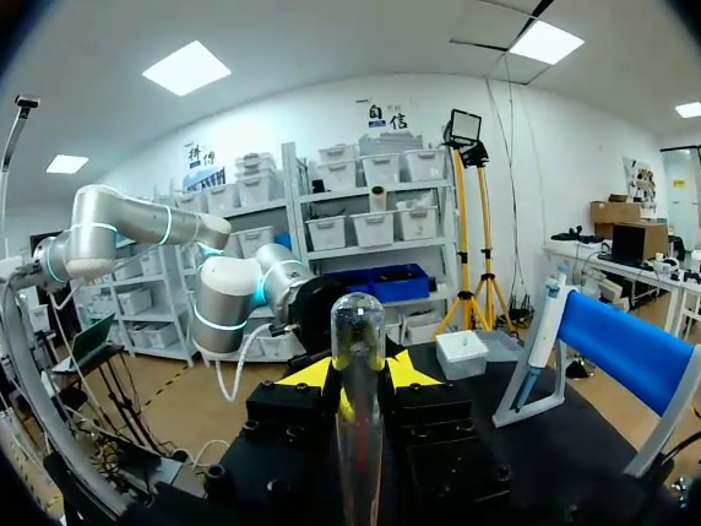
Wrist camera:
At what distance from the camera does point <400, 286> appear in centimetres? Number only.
180
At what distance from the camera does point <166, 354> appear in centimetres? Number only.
217
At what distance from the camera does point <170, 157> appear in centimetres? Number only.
236
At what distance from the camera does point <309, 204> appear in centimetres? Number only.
219
